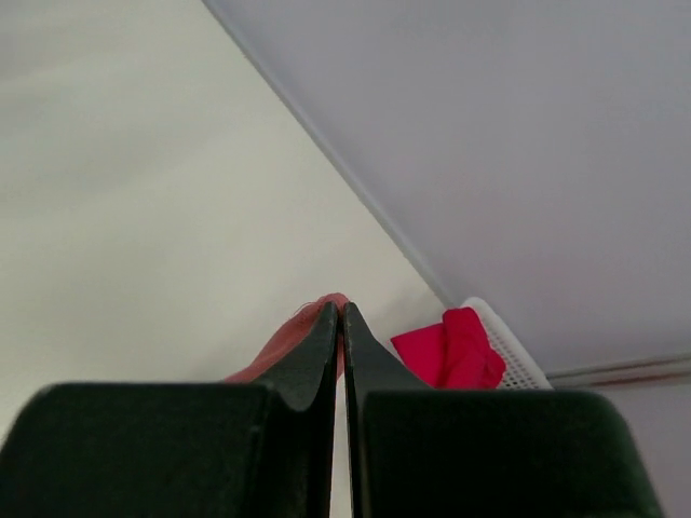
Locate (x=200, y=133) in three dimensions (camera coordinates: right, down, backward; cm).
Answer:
(-22.4, -19.1, -64.2)

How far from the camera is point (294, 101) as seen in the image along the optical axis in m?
0.759

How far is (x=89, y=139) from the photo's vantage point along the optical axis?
0.548 m

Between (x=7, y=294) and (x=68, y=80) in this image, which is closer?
(x=7, y=294)

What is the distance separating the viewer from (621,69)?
0.472m

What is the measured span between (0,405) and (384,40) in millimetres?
642

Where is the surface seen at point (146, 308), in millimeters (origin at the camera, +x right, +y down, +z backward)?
(-246, 60, -515)

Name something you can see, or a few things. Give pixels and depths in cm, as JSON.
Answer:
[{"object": "red t-shirt", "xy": [455, 351], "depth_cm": 56.6}]

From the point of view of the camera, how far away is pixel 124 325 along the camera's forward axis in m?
0.495

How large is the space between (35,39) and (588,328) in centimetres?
91.0

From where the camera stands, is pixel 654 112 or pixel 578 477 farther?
pixel 654 112

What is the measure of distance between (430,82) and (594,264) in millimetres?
357

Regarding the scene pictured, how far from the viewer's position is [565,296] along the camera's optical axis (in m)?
0.670

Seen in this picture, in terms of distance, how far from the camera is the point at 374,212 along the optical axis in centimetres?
78.2

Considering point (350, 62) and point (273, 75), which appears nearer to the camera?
point (350, 62)

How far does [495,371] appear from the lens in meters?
0.685

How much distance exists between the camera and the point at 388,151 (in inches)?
28.16

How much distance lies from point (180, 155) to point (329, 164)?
0.259 meters
